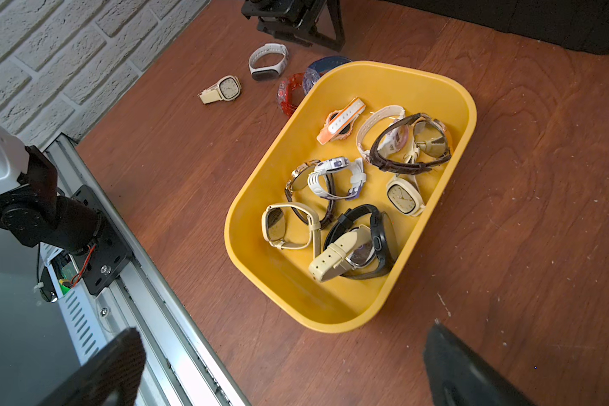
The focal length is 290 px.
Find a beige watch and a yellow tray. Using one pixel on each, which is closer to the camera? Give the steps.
Beige watch: at (227, 88), depth ≈ 46.0 cm
Yellow tray: at (331, 306), depth ≈ 27.0 cm
Compare the depths: 27.0 < 46.0
Closer: yellow tray
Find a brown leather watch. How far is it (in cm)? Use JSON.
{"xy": [433, 147], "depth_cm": 28.3}
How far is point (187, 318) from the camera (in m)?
0.32
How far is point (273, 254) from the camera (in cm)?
31.4
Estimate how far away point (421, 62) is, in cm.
36.8
